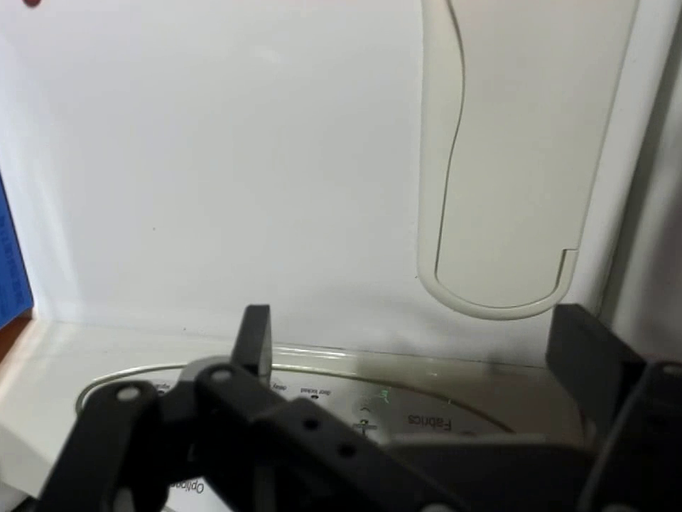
* **distance camera to point <661, 62> (inches):** 14
* **camera range to the lettering at <429, 422> (inches):** 16
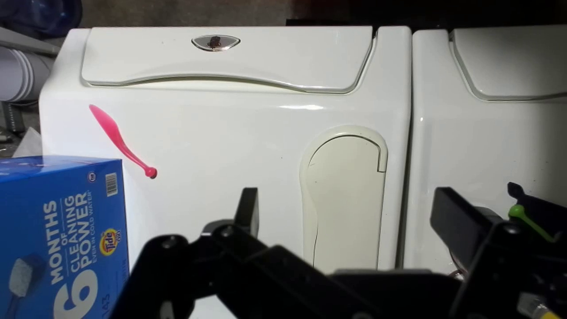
* **distance camera to point <504, 204> (inches):** 19
* **camera range to point <305, 274> (inches):** 3
